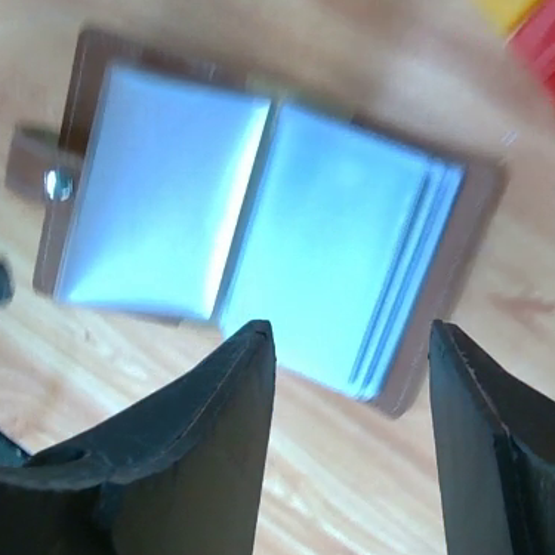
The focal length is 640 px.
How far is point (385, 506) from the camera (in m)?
0.264
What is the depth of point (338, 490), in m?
0.269
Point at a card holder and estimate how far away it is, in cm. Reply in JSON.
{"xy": [244, 207], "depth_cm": 23.8}
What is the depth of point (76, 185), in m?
0.220
